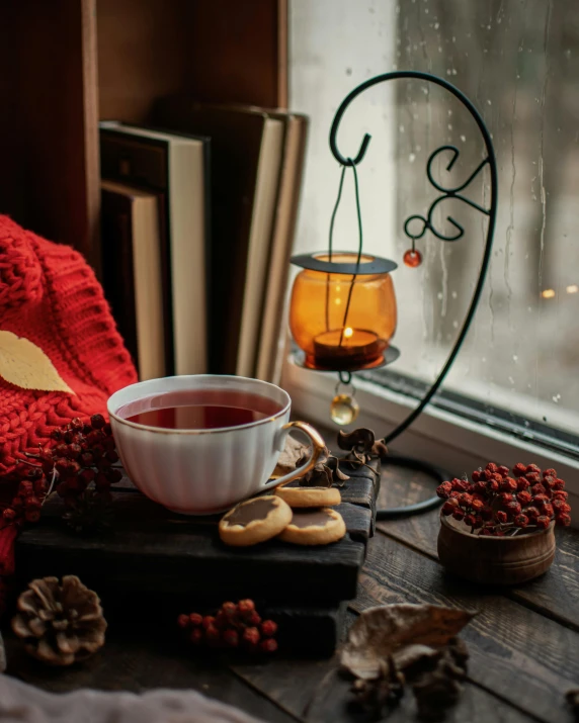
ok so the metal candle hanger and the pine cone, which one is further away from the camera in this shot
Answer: That would be the metal candle hanger.
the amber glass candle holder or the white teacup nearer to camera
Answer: Pretty sure it's the white teacup.
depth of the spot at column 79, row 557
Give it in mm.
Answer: Its depth is about 700 millimeters.
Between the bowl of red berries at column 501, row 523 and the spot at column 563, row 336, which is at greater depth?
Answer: Farther: the spot at column 563, row 336
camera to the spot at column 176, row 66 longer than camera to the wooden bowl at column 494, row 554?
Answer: Yes.
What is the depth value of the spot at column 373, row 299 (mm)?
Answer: That's 830 millimeters.
